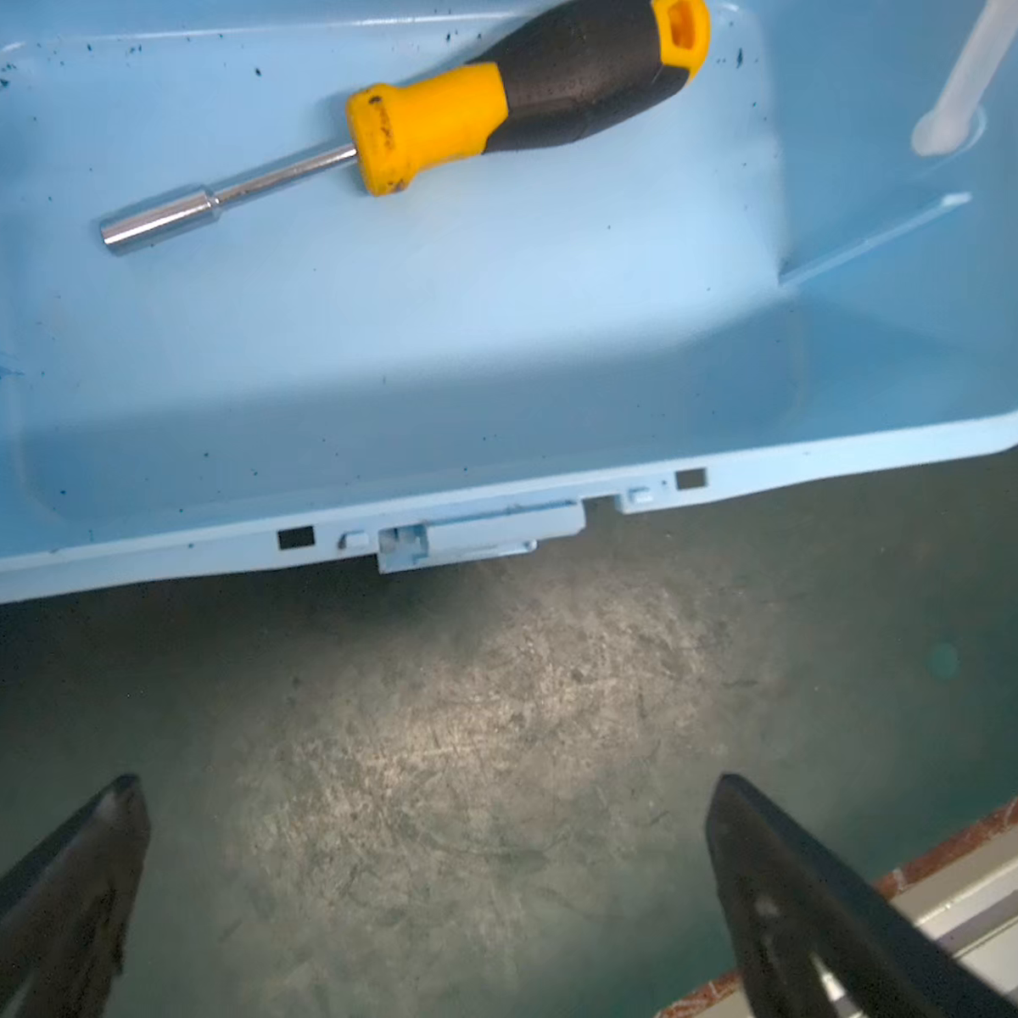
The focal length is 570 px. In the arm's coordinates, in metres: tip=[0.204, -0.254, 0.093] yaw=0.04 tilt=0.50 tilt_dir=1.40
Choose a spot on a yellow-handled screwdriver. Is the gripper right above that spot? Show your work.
Yellow-handled screwdriver: pixel (595, 58)
Going straight down, the gripper lands at: (397, 675)
Offset right in the picture: about 0.057 m
Offset up in the picture: about 0.173 m
Picture right, in the arm's axes = (cos(yaw), sin(yaw)) = (cos(0.04), sin(0.04)) = (0.999, 0.040)
Picture up, in the arm's axes = (-sin(yaw), cos(yaw)) = (-0.040, 0.999)
Move = offset right * picture right + offset up * picture up = 0.057 * (0.999, 0.040) + 0.173 * (-0.040, 0.999) = (0.050, 0.175) m
Goal = tip + move = (0.204, -0.254) + (0.050, 0.175) = (0.254, -0.079) m
Length of the move = sqrt(0.050^2 + 0.175^2) = 0.182 m
Lined up (within 0.02 m)? 0.182 >= 0.02, so no
